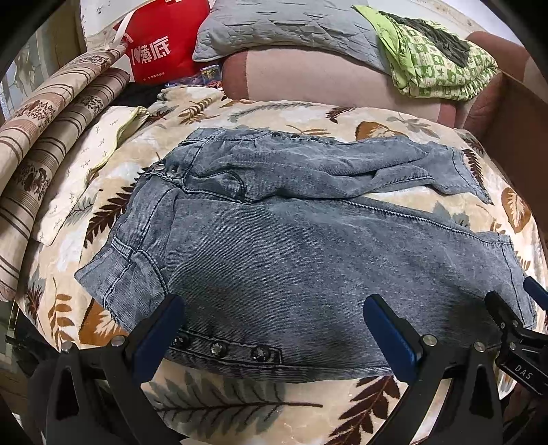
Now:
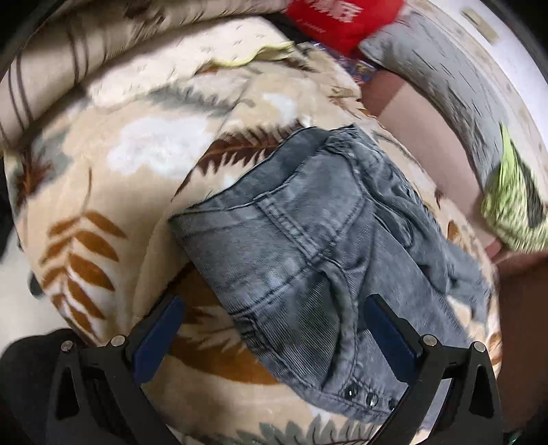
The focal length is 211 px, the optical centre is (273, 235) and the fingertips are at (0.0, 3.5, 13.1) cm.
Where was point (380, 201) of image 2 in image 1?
[203, 176]
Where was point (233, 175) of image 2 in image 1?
[105, 236]
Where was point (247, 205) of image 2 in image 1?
[108, 249]
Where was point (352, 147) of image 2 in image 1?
[167, 159]
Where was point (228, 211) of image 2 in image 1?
[99, 258]
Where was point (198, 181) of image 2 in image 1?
[86, 253]
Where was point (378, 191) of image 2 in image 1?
[200, 170]
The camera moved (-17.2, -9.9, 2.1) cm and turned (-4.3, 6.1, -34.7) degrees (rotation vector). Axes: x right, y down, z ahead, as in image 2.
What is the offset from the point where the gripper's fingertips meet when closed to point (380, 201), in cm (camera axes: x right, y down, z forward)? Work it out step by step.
In image 1: (203, 176)
Lens distortion: too large to triangulate
Depth ≈ 21.9 cm
Right of the camera ≈ 12.4 cm
Down from the camera ≈ -3.9 cm
Offset = (right, down, depth) − fingertips = (12.4, -3.9, 21.9) − (0.0, 3.5, 13.1) = (12.4, -7.4, 8.8) cm
Between the fingers? no
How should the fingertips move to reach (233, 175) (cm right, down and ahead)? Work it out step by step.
In image 1: (105, 236)
Lens distortion: too large to triangulate
Depth ≈ 17.0 cm
Right of the camera ≈ -3.3 cm
Down from the camera ≈ -5.1 cm
Offset = (right, down, depth) − fingertips = (-3.3, -5.1, 17.0) − (0.0, 3.5, 13.1) = (-3.3, -8.6, 3.9) cm
Between the fingers? no
